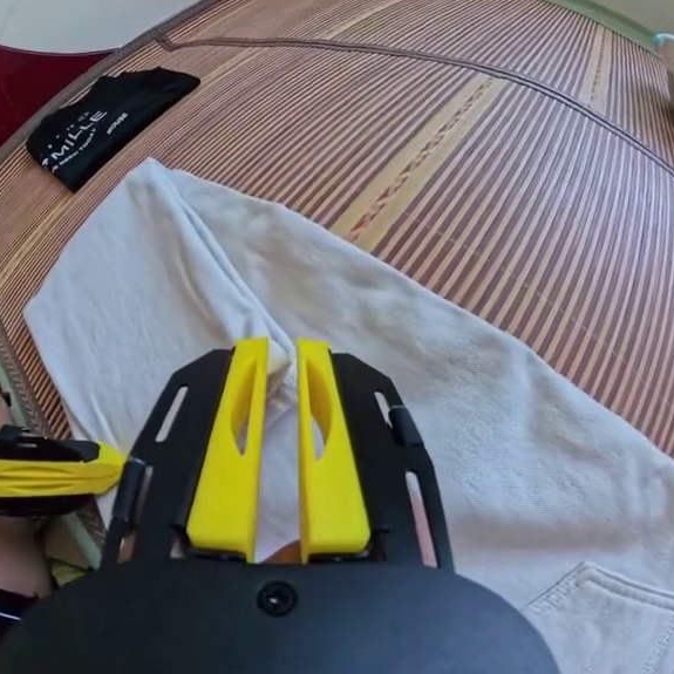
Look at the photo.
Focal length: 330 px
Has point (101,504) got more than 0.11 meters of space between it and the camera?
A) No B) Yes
B
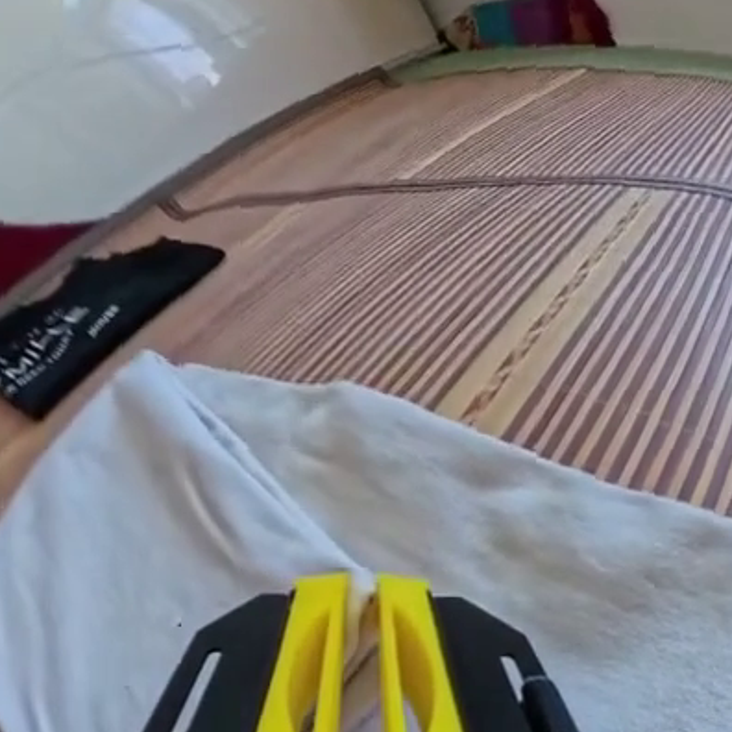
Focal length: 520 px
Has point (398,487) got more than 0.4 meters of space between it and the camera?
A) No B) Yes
A
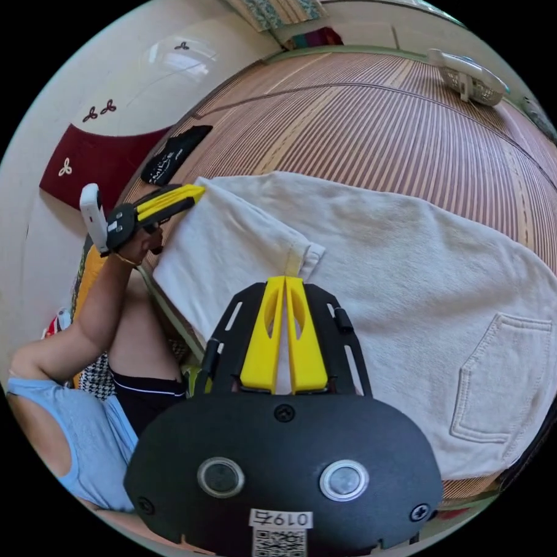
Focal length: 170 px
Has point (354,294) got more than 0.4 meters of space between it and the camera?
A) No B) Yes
A
